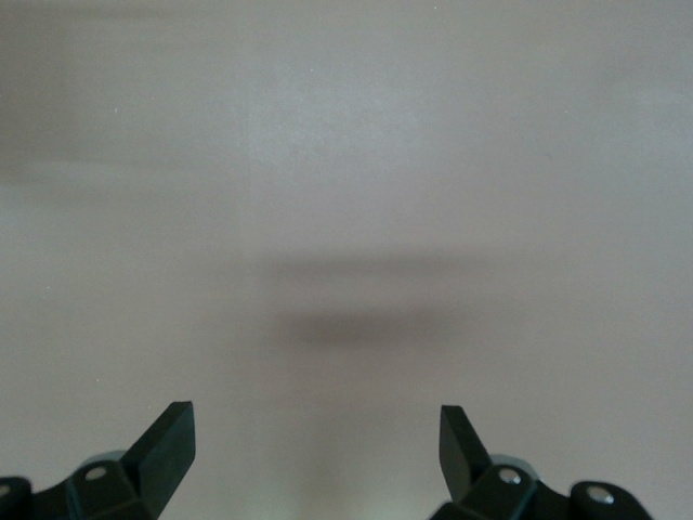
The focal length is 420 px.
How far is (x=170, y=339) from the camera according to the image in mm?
556

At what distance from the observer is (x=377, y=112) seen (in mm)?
507

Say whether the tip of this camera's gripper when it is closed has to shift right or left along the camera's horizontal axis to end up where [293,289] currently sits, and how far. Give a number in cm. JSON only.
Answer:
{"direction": "left", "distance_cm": 6.1}

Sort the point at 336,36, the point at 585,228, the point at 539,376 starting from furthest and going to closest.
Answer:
the point at 539,376, the point at 585,228, the point at 336,36

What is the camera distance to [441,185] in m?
0.524

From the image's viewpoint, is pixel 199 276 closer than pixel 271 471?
Yes

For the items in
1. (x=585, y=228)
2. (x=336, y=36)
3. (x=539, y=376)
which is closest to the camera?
(x=336, y=36)

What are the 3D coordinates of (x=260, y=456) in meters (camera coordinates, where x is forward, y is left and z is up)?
(0.590, 0.126, -0.276)

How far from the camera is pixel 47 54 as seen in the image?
48.9cm

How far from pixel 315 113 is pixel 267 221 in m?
0.145

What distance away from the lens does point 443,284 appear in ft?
1.798

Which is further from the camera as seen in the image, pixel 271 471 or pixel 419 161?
pixel 271 471

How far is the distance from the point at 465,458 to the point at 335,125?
1.488ft

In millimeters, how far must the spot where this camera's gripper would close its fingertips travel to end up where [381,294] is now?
389

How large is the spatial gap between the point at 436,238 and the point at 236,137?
279 millimetres

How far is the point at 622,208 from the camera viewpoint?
53.3 centimetres

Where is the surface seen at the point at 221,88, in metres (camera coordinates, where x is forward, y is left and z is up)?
(0.499, 0.153, 0.208)

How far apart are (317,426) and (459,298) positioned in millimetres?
264

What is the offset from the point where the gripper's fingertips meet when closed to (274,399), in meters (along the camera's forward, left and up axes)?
(0.410, 0.092, -0.129)

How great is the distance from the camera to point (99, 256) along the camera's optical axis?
53.4cm

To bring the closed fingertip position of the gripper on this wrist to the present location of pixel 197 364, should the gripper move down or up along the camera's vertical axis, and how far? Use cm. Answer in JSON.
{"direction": "down", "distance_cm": 7.9}

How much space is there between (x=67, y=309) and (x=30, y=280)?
0.058m

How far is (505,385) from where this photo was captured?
576 millimetres

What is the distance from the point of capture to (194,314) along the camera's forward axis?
550mm

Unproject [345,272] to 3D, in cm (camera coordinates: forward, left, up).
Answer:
(54.3, 0.4, -1.4)

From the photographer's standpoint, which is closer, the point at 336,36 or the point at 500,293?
the point at 336,36

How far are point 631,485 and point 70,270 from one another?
0.839 metres
